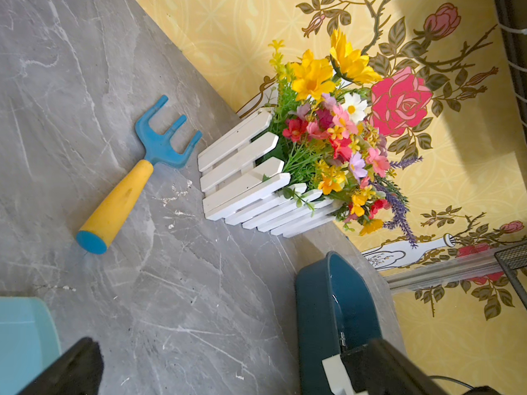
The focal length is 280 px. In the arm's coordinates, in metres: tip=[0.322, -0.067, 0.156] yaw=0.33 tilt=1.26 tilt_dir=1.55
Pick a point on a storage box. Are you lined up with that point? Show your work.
Storage box: pixel (333, 321)
Where the gripper would land, going straight down: (59, 384)
Error right in the picture ≈ 0.281 m
Error up in the picture ≈ 0.075 m
Picture right, in the arm's axes = (cos(yaw), sin(yaw)) = (cos(0.33), sin(0.33)) = (0.946, 0.324)
Picture up, in the arm's axes = (-sin(yaw), cos(yaw)) = (-0.324, 0.946)
Move = error right × picture right + error up × picture up = 0.281 × (0.946, 0.324) + 0.075 × (-0.324, 0.946) = (0.242, 0.162) m
Goal = tip + move = (0.322, -0.067) + (0.242, 0.162) = (0.564, 0.095) m
Length of the move = √(0.242² + 0.162²) = 0.291 m
Lined up (within 0.02 m)? 0.291 ≥ 0.02, so no
